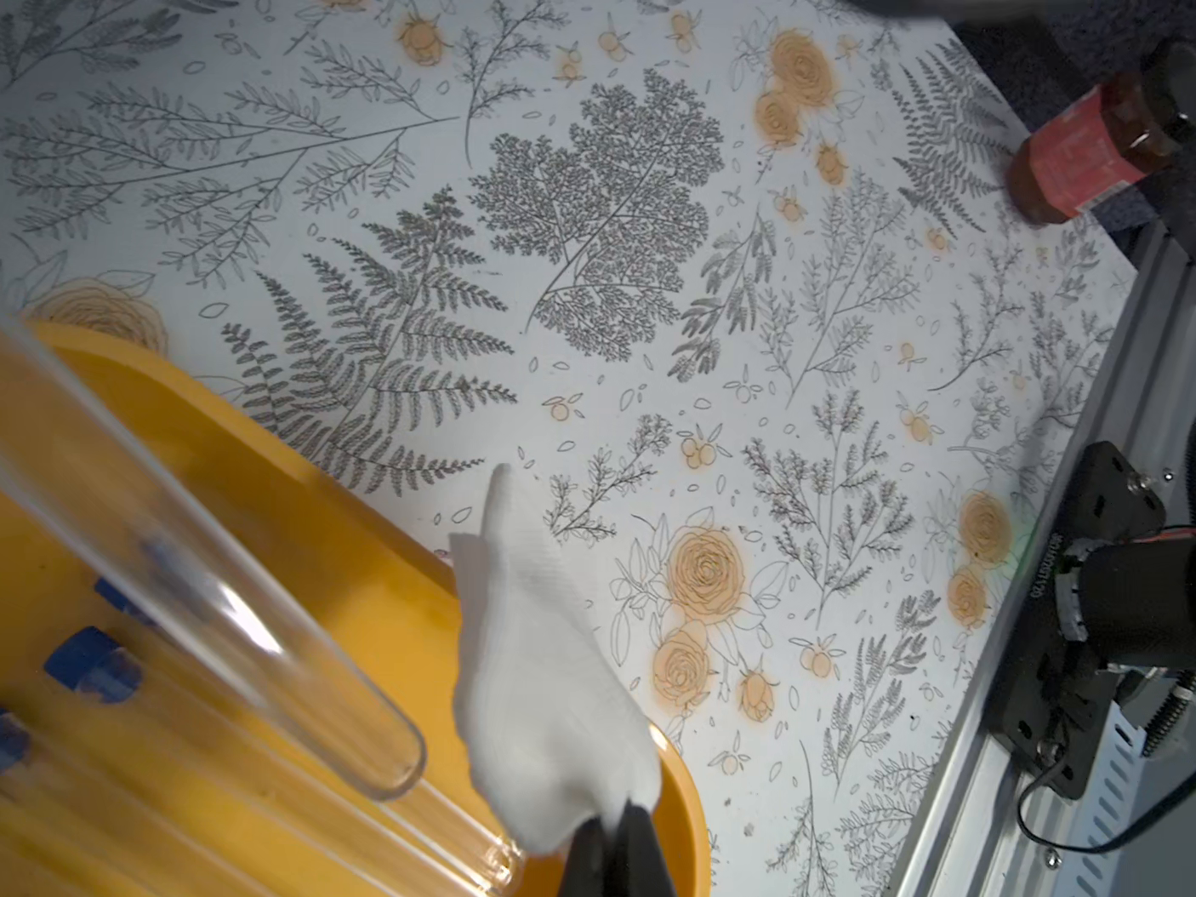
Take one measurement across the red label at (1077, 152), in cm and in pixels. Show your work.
Real size ~ 5.3 cm
Endpoints: (1058, 116), (1101, 199)
Apparent size = sqrt((1101 - 1058)**2 + (199 - 116)**2) = 93 px
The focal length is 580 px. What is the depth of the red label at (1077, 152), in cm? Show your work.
Depth = focal length * real size / apparent size = 580 * 5.3 / 93 = 33.1 cm
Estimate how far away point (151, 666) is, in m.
0.18
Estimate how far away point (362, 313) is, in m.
0.22
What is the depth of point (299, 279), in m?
0.21
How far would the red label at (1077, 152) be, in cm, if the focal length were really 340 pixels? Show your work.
Depth = focal length * real size / apparent size = 340 * 5.3 / 93 = 19.4 cm
